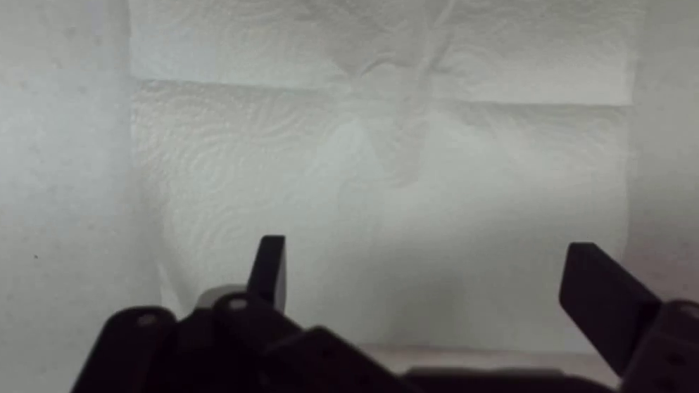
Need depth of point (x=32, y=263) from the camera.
27.2 centimetres

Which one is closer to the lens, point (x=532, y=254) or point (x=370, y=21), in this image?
point (x=370, y=21)

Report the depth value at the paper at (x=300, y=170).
24.9 centimetres

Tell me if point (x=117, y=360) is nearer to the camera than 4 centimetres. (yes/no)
no

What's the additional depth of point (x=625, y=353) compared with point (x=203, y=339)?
2.2 centimetres

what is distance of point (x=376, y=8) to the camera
22.6 centimetres

